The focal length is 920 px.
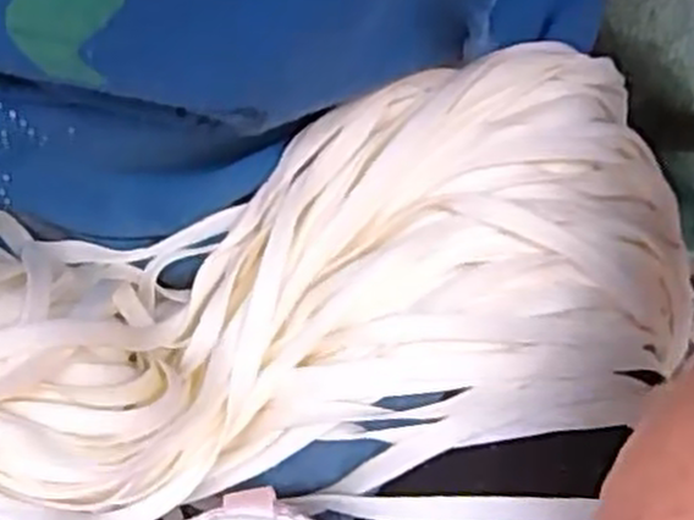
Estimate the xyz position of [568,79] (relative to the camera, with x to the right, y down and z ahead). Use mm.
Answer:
(69, -57, 318)

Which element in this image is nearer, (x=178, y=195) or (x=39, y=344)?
(x=39, y=344)

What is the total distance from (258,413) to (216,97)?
0.106 metres

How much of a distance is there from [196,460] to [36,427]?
0.060m

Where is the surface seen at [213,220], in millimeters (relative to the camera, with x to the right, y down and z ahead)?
(-47, -14, 318)

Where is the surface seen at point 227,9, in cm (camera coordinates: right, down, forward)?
(-3.0, -6.2, 23.0)

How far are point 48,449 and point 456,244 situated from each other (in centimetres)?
13.8

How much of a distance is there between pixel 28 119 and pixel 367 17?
0.110 meters

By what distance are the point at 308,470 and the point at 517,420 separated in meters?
0.081

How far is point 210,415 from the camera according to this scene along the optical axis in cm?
29.4

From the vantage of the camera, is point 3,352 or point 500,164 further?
point 500,164

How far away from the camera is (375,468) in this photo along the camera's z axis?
0.300 m

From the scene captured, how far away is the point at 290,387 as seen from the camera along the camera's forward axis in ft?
0.977

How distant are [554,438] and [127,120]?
0.536ft

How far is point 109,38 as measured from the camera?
23.4 cm

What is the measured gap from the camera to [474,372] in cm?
29.0

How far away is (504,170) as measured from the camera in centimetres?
30.4

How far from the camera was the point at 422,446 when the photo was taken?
0.289 m

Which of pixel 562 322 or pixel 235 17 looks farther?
pixel 562 322

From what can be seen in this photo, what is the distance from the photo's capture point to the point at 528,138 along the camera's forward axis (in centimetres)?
30.7

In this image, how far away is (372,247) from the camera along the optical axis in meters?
0.302
